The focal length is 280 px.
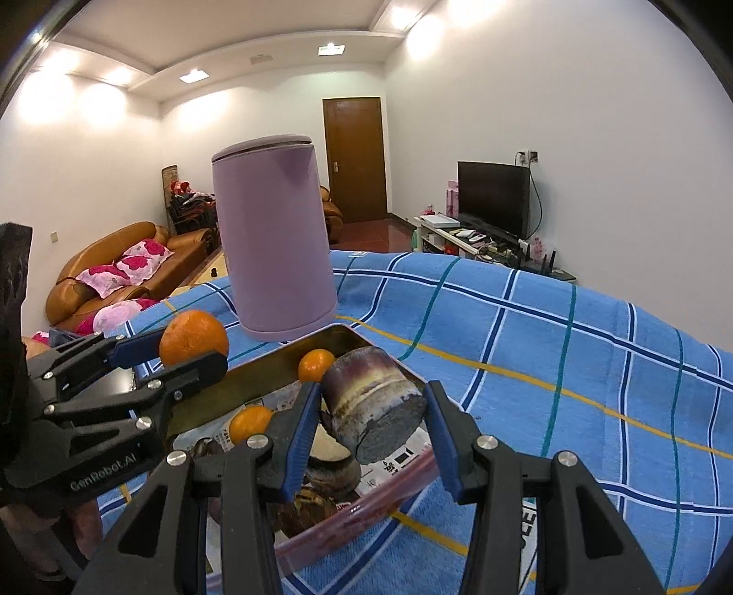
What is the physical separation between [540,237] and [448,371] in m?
1.597

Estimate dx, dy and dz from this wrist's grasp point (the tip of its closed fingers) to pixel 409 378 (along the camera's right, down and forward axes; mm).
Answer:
(27, 9, 68)

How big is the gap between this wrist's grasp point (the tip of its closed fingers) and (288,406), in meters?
0.129

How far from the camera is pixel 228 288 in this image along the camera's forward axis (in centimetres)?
40.0

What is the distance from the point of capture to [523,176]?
1276 millimetres

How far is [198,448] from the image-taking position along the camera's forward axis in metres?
0.152

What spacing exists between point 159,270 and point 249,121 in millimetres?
2696

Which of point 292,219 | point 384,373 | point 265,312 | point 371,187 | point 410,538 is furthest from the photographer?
point 371,187

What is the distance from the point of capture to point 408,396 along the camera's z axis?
9.8 centimetres

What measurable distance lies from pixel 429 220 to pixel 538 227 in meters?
0.917

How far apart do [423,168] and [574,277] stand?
2.199 m

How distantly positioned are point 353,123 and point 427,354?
4.364m

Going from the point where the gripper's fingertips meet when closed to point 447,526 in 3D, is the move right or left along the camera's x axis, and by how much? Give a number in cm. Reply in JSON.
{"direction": "right", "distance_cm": 4.7}

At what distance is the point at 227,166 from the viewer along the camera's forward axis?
0.229m

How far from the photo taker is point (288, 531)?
109mm

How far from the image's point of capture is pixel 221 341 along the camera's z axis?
0.146 metres

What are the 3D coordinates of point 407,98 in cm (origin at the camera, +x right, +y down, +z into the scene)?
(45.9, -267.9, 269.4)

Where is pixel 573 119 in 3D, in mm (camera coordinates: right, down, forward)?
(1051, -1012, 889)

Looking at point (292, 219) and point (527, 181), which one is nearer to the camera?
point (292, 219)

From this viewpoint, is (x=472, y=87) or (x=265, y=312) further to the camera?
(x=472, y=87)

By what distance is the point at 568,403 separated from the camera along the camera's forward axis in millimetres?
192

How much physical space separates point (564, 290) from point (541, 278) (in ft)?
0.109

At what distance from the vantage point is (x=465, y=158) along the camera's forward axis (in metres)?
1.990

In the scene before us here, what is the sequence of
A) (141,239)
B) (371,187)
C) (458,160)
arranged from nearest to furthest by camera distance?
1. (458,160)
2. (141,239)
3. (371,187)

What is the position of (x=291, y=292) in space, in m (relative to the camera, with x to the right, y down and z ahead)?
(-0.087, -0.026, 0.302)

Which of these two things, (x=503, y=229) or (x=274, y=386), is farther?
(x=503, y=229)

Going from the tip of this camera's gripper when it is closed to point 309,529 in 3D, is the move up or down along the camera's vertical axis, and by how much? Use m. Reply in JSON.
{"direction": "down", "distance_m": 0.064}
